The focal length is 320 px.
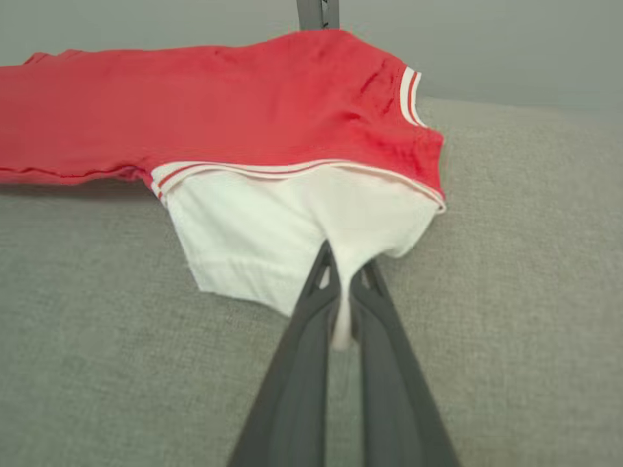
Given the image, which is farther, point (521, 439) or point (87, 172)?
point (87, 172)

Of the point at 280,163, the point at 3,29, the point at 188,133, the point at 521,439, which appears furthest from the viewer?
the point at 3,29

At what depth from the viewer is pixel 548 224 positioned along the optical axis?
0.177 m

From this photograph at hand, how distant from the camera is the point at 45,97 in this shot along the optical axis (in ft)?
0.880

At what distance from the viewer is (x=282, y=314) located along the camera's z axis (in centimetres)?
16.2

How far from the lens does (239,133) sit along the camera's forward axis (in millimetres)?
225

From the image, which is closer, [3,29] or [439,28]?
[439,28]

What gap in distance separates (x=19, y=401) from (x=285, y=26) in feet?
1.764

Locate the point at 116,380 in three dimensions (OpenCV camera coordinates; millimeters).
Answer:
(-89, 68, 155)

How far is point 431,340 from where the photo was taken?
149mm

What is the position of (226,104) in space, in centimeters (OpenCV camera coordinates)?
(-6.3, -9.8, 24.7)

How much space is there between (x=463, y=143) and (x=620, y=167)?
114 millimetres

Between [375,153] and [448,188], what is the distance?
53 mm

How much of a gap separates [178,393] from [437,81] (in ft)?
1.775

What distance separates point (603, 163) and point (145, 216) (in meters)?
0.313

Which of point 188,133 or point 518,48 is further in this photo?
point 518,48

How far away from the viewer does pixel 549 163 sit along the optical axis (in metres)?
0.206

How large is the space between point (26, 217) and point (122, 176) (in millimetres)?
65

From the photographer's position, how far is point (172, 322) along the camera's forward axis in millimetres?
166

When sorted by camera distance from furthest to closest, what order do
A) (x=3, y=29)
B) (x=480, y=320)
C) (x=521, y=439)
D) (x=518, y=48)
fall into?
(x=3, y=29), (x=518, y=48), (x=480, y=320), (x=521, y=439)

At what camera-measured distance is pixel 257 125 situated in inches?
9.04

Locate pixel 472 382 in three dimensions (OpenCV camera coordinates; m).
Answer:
(0.074, 0.068, 0.138)

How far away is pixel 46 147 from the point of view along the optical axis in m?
0.230
